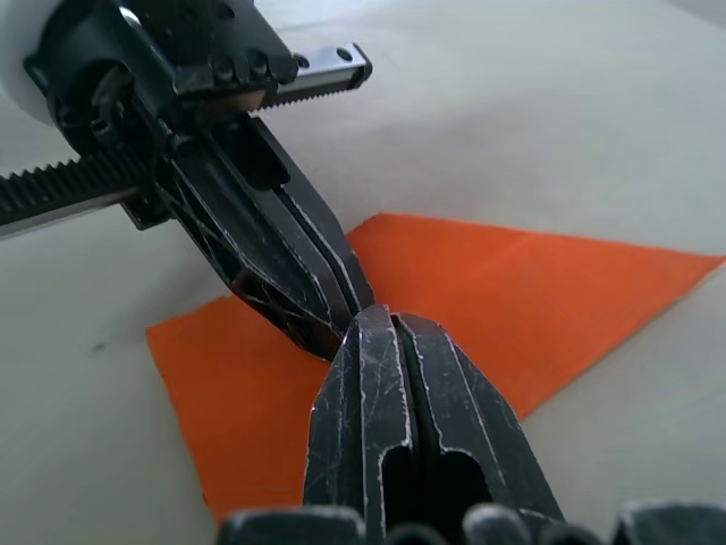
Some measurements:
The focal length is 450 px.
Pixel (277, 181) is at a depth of 108 millimeters.
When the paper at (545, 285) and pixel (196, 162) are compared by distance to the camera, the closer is pixel (196, 162).
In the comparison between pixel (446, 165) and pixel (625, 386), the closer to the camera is pixel (625, 386).
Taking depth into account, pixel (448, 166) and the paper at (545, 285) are 62 millimeters apart.
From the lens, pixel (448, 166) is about 167 millimeters away.
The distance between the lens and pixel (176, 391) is 111 millimeters.
